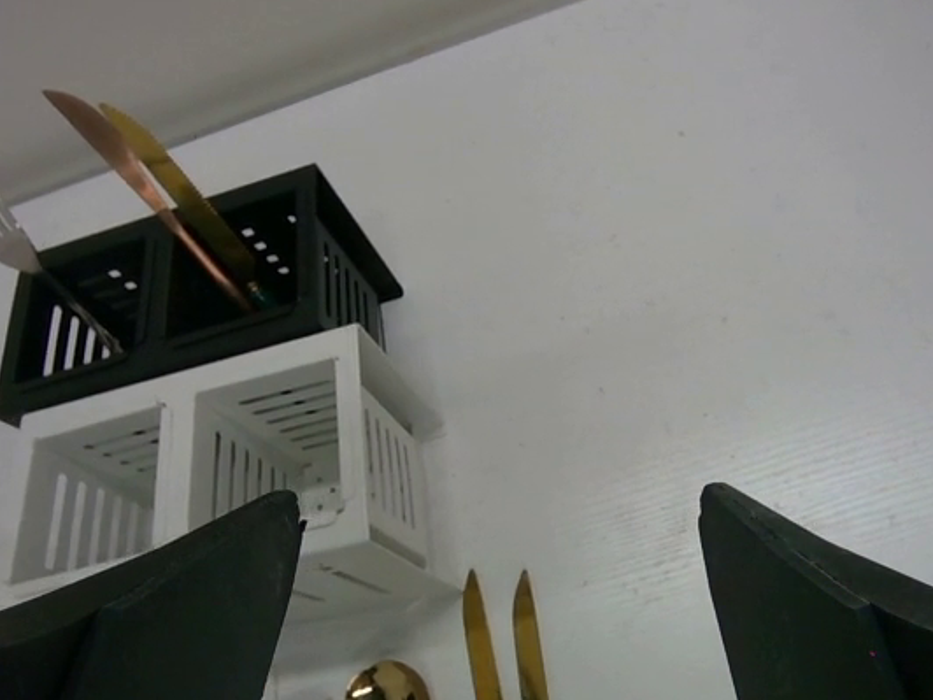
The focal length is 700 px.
**Assume the gripper stays where it is. Does the black caddy at (348, 271) need to move right to align with it?**
Yes

**vertically in the picture, does the white caddy at (239, 467) go down or up to reach the black caddy at (348, 271)?**
Up

**gripper too close to the white caddy at (239, 467). which way should it move sideways, left or right?**
Right

